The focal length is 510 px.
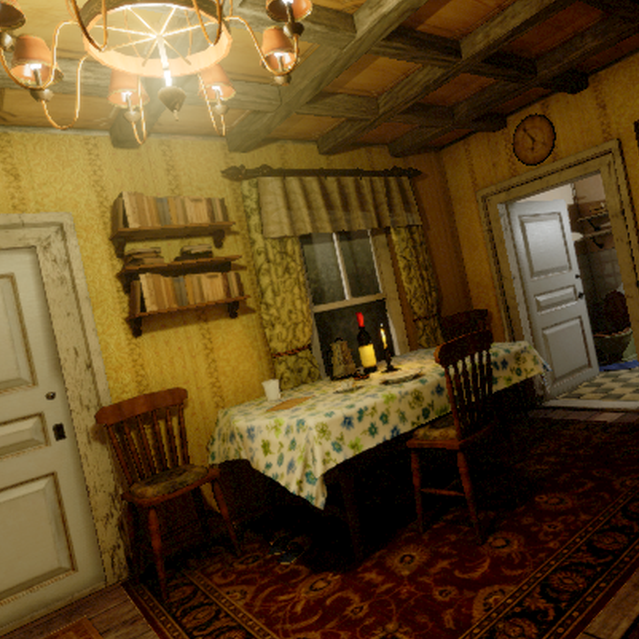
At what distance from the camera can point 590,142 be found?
13.2 ft

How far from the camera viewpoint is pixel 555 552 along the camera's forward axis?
2.42 m

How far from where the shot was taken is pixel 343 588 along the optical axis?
2648 millimetres

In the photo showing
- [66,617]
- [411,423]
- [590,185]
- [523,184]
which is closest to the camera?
[411,423]

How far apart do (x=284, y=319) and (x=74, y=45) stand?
2.17 meters

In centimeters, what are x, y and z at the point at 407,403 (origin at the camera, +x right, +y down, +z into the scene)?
(54, 50, 300)

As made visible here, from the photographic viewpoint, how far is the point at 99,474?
3495 mm

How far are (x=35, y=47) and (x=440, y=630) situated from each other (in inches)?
105

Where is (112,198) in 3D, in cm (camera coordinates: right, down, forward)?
(-137, -83, 368)

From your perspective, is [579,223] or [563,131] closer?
[563,131]

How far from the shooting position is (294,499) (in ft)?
11.5

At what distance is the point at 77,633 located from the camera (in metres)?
2.95

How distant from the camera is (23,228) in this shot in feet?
11.2

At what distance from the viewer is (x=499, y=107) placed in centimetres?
445

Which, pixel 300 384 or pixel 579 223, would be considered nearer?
pixel 300 384

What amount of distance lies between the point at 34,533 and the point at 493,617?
8.84ft

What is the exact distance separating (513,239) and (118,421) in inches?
152

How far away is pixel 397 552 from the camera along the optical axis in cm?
286

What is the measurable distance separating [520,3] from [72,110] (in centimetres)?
275

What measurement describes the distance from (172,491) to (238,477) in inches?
33.8

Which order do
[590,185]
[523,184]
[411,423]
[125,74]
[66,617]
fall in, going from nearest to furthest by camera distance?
[125,74] < [411,423] < [66,617] < [523,184] < [590,185]

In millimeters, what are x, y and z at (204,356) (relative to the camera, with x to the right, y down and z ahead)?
(-804, 260, 3903)

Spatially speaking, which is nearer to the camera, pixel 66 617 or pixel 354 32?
pixel 354 32
